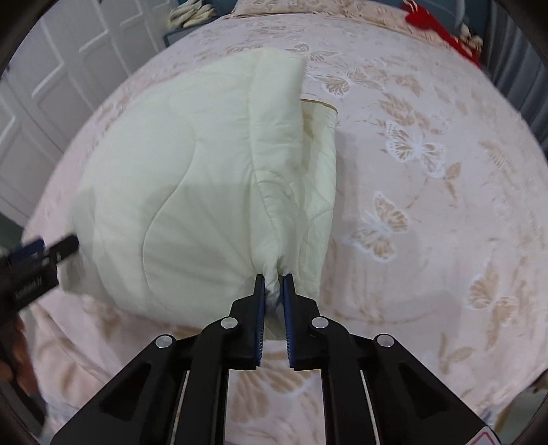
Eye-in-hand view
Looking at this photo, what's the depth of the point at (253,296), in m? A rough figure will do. 0.10 m
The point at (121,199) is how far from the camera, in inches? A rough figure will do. 5 in
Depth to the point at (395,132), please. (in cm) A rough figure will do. 26 cm
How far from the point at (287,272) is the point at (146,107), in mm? 177 mm
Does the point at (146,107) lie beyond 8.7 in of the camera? no
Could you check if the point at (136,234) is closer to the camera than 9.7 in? yes
